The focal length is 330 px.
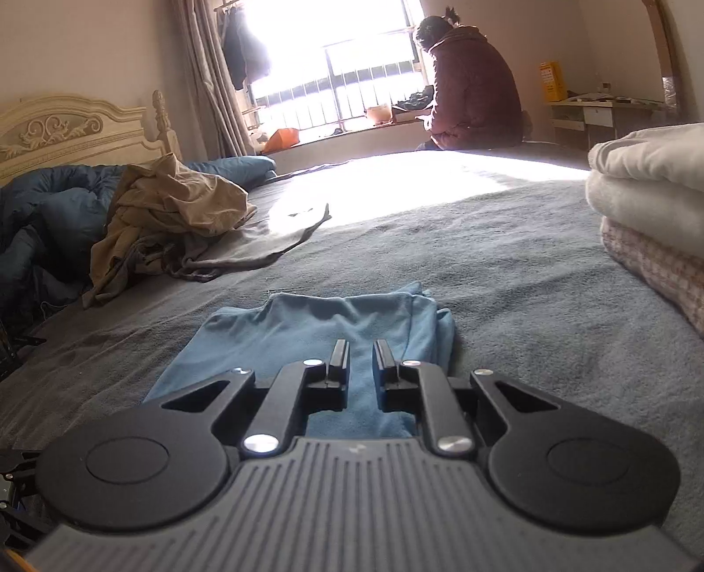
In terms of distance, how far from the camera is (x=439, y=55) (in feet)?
3.594

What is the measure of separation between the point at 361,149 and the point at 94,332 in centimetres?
215.5

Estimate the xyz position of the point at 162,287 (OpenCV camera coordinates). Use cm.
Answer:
(-37.4, 2.8, 54.7)

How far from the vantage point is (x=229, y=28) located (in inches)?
82.27

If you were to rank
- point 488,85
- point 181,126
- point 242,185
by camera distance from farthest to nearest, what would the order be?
point 181,126 → point 242,185 → point 488,85

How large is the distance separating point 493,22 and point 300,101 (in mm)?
1920

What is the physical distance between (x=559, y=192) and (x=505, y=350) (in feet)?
1.371

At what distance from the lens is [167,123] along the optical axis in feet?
5.728

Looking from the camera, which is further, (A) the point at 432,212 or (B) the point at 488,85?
(B) the point at 488,85

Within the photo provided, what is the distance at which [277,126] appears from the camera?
9.623 feet

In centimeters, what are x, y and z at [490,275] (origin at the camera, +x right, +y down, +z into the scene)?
(12.9, 0.3, 30.6)

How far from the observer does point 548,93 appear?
1.694 meters

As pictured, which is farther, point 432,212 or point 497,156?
point 497,156

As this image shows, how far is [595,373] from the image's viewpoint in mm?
160

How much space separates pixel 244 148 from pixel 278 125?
0.876m

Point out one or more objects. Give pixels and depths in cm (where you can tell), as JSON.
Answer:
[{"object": "bright window", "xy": [343, 57]}, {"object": "carved headboard", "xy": [75, 132]}, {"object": "dark blue quilt", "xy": [40, 220]}, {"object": "maroon hooded jacket", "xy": [471, 88], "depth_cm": 111.6}]

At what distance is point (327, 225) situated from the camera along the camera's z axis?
0.614 meters

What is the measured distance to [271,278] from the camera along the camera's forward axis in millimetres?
439
